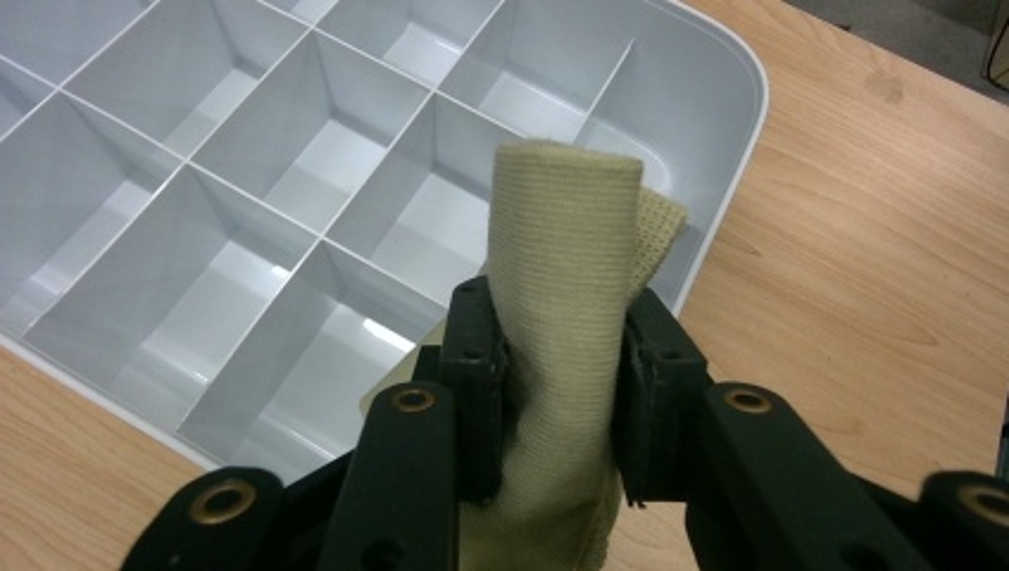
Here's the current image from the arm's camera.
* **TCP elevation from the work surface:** 12.7 cm.
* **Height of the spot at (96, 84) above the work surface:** 5.0 cm.
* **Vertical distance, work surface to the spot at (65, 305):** 5.5 cm.
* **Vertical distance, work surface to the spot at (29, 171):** 4.2 cm.
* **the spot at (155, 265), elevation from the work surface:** 3.2 cm.
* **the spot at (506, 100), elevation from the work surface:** 0.0 cm.
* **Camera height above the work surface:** 23.4 cm.
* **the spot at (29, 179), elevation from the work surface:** 3.9 cm.
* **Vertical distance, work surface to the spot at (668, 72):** 4.9 cm.
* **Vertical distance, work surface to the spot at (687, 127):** 2.9 cm.
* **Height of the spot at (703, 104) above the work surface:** 4.6 cm.
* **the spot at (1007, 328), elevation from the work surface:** 0.0 cm.
